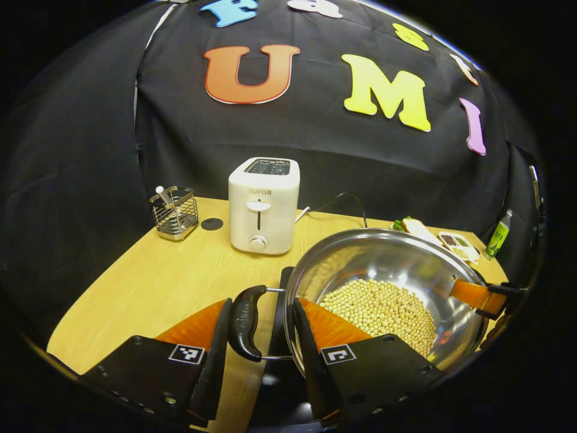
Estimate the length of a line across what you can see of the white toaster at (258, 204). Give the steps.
Physical span ~ 11.1 cm
Edges: (229, 202), (296, 208)
Span in pixels = sqrt((296 - 229)**2 + (208 - 202)**2) = 67 px
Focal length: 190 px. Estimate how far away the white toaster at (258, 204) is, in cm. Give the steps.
Distance from the camera = focal length * physical span / span in pixels = 190 * 11.1 / 67 = 31.5 cm
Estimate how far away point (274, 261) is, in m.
0.34
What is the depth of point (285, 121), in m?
0.51
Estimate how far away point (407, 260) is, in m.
0.22
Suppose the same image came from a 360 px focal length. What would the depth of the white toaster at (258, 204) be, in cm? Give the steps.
Distance from the camera = focal length * physical span / span in pixels = 360 * 11.1 / 67 = 59.6 cm
